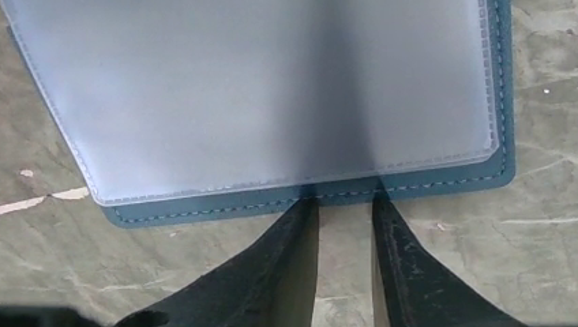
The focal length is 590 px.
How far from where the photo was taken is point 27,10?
12.2 centimetres

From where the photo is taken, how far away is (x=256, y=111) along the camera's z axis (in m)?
0.13

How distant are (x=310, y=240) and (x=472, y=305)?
0.06 meters

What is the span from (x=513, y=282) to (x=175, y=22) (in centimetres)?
11.2

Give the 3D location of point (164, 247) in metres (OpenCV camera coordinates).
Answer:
(-0.033, 0.023, 0.168)

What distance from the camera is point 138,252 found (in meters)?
0.17

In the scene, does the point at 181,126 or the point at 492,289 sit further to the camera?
the point at 492,289

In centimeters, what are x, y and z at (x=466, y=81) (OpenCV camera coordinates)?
(3.7, -1.7, 11.7)

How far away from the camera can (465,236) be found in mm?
152

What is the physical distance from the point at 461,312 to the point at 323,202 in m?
0.07

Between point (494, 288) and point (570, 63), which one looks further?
point (494, 288)

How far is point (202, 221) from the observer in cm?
15.8

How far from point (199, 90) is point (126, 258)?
67 millimetres

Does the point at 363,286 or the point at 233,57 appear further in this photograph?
the point at 363,286

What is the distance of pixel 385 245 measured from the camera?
0.351ft

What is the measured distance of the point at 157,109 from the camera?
0.13 metres

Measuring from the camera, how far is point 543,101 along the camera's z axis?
12.8 centimetres

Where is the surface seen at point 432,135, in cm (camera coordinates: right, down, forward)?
(3.1, -0.6, 12.3)

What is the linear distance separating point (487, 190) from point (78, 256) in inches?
4.46

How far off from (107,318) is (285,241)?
9.8 centimetres

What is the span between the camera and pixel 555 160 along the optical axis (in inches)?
5.35
